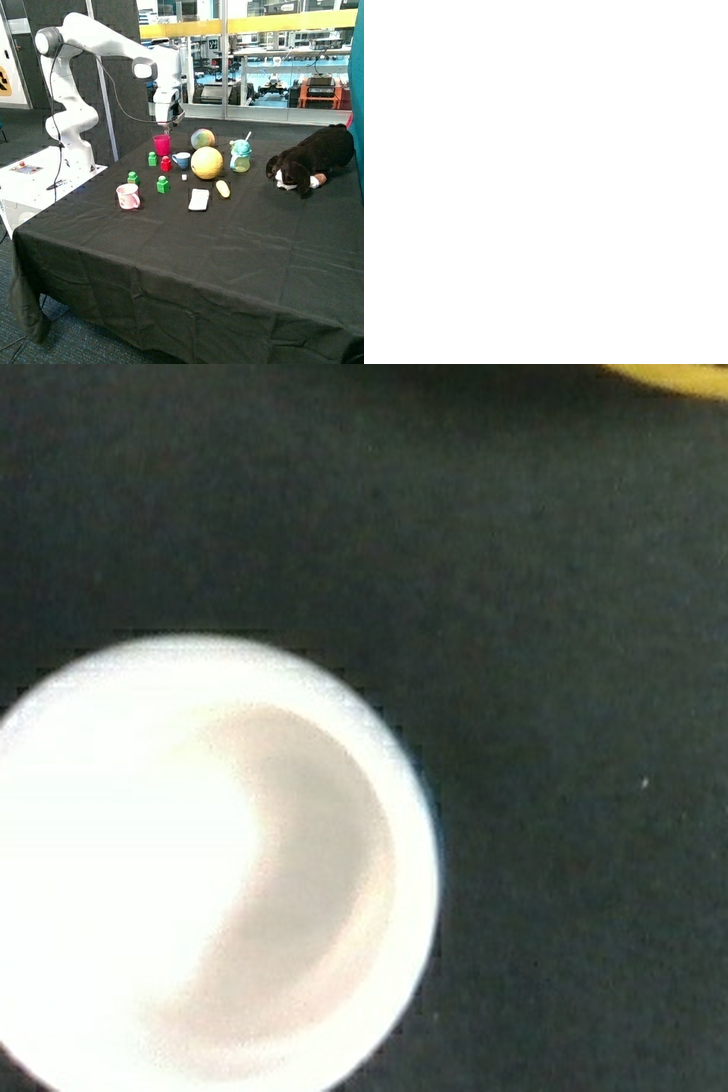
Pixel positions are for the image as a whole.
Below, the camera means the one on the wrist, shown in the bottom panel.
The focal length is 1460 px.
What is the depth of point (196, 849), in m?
0.227
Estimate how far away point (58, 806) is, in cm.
19.4
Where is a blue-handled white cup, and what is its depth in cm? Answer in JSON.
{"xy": [189, 883], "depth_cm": 22.6}
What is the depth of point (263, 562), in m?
0.237
